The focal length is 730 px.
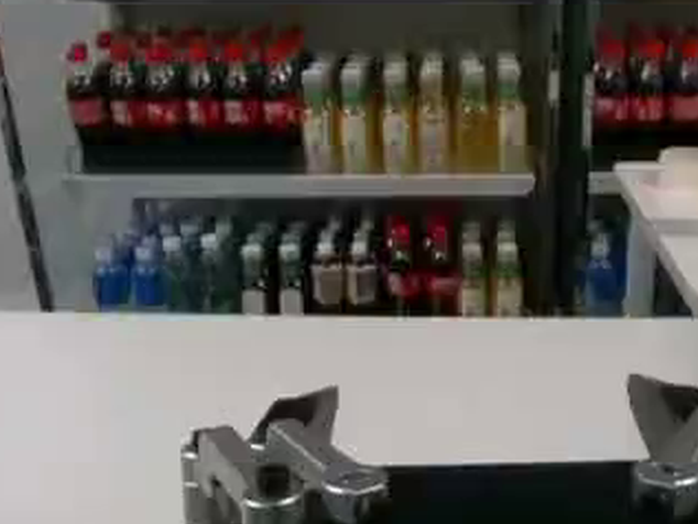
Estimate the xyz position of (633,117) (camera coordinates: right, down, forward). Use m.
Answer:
(0.520, -0.265, 1.271)

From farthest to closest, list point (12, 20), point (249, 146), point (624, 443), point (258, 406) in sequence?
point (12, 20) > point (249, 146) > point (258, 406) > point (624, 443)

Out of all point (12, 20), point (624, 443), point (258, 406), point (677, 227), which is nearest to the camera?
point (624, 443)

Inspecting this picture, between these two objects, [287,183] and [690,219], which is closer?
[690,219]

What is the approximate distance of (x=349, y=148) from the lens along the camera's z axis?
1368 millimetres

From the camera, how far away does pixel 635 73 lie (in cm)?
126.1

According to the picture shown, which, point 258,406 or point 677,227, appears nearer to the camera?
point 258,406

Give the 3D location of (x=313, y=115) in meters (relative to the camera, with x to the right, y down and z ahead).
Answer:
(-0.060, -0.268, 1.361)

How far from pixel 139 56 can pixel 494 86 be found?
2.149 ft

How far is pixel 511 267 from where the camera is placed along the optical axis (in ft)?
4.563

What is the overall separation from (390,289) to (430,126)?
0.326 meters

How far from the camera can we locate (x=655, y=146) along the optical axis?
129.4 centimetres

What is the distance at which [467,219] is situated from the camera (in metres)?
1.521

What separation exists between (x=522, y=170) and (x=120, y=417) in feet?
3.116

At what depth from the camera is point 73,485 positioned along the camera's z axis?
496mm

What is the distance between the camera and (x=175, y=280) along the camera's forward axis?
1.503 meters

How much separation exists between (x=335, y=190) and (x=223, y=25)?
20.21 inches

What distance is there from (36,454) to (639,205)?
2.509 ft

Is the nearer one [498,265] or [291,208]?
[498,265]

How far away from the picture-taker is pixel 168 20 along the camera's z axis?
1.641 meters

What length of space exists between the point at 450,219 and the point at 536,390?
94.6 centimetres

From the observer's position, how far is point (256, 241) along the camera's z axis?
59.63 inches

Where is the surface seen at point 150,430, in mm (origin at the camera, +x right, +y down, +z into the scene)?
(-137, 118, 546)
